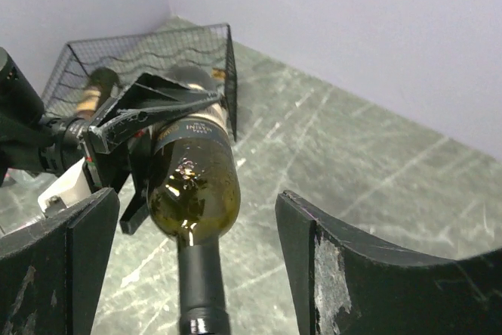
Q: How far away does the bottle seen at (193, 184) sit from the point where this was shot (m)? No need to be exact. Use a full sentence.
A: Measured from the camera, the bottle seen at (193, 184) is 0.24 m away.
Q: Tell me if the tool tip is pointed at the bottle seen at (193, 184) with no more than 0.032 m of miss. Answer yes or no.
A: No
